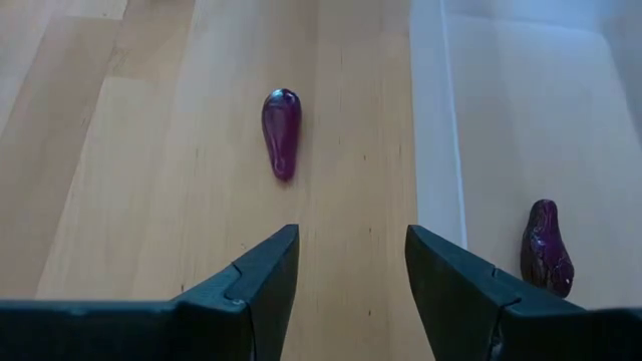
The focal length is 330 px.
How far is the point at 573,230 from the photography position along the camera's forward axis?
0.676 feet

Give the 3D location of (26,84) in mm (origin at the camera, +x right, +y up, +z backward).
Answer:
(-192, 64, -207)

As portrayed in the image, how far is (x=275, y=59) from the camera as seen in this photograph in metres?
0.230

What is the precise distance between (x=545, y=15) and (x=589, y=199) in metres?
0.153

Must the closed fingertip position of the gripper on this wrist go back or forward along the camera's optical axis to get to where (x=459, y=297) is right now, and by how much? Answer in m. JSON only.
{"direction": "back", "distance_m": 0.039}

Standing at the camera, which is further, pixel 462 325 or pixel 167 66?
pixel 167 66

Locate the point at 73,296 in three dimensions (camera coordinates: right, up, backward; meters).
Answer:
(-0.133, -0.060, -0.170)

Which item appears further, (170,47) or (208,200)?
(170,47)

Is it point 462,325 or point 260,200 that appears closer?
point 462,325

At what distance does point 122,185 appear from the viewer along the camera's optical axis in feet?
0.629

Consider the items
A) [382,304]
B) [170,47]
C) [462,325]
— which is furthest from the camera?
[170,47]

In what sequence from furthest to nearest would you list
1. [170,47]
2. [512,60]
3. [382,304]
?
1. [512,60]
2. [170,47]
3. [382,304]

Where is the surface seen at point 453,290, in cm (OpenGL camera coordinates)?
(2.9, -2.4, -7.3)

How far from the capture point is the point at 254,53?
230mm

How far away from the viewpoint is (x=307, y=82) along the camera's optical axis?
0.226m

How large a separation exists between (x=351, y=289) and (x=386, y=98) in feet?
0.427

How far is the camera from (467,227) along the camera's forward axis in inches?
7.91

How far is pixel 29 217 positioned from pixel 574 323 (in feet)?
0.795

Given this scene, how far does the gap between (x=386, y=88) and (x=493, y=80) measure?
3.26 inches

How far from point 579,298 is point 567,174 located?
8.0cm

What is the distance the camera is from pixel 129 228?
18.4 centimetres

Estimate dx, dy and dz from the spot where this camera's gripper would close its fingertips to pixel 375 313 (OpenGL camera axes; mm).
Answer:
(19, -53, -71)

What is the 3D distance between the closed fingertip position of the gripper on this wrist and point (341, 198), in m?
0.092

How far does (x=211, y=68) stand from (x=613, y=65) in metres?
0.310

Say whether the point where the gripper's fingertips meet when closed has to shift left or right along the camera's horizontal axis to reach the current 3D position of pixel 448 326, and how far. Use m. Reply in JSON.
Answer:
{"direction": "right", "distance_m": 0.019}

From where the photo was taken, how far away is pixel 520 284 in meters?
0.066

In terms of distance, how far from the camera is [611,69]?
0.833ft
